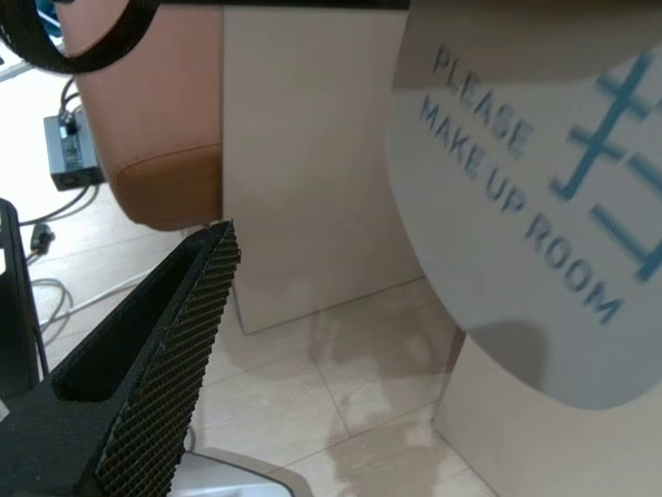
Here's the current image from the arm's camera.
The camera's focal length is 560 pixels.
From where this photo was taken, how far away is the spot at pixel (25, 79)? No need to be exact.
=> 164 centimetres.
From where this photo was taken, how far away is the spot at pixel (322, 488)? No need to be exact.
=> 89 centimetres.
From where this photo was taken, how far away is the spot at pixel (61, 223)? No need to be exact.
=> 131 centimetres.
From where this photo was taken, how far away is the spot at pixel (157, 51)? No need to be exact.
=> 95 centimetres.
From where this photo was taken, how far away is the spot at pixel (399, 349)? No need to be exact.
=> 105 centimetres.
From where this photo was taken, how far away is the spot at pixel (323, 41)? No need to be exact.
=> 72 centimetres.
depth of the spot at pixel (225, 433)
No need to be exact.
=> 97 centimetres.
